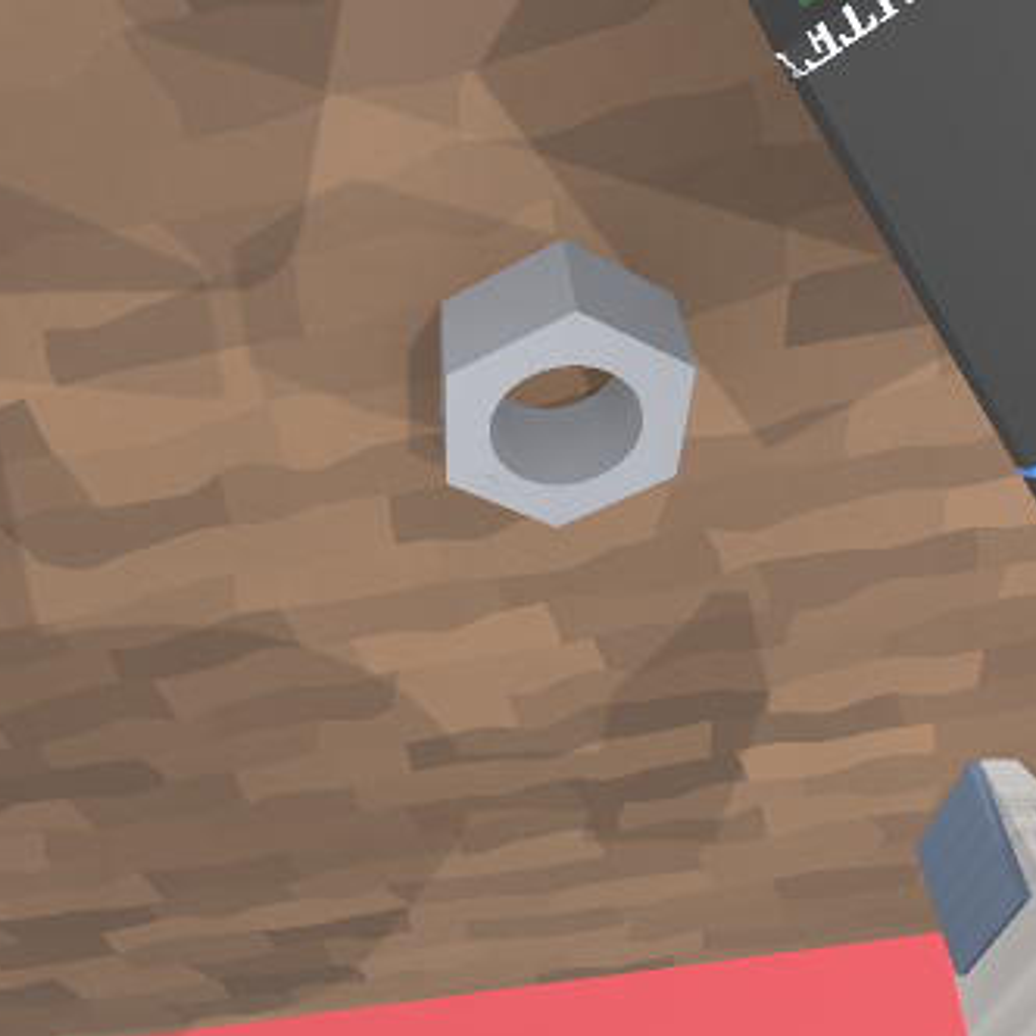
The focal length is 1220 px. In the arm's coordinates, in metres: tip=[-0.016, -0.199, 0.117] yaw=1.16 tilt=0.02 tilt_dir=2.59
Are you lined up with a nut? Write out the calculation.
Nut: at (578, 438)
Spot straight below the gripper: (403, 489)
Gap right in the image ≈ 0.020 m
Gap up in the image ≈ 0.013 m
Image right, in the arm's axes = (cos(yaw), sin(yaw)) = (cos(1.16), sin(1.16)) = (0.399, 0.917)
Image up, in the arm's axes = (-sin(yaw), cos(yaw)) = (-0.917, 0.399)
Move = gap right · image right + gap up · image up = 0.020 · (0.399, 0.917) + 0.013 · (-0.917, 0.399) = (-0.004, 0.024) m
Target = tip + move = (-0.016, -0.199) + (-0.004, 0.024) = (-0.020, -0.175) m
Length of the move = √((-0.004)² + 0.024²) = 0.024 m
Lined up (within 0.02 m)? 0.024 ≥ 0.02, so no
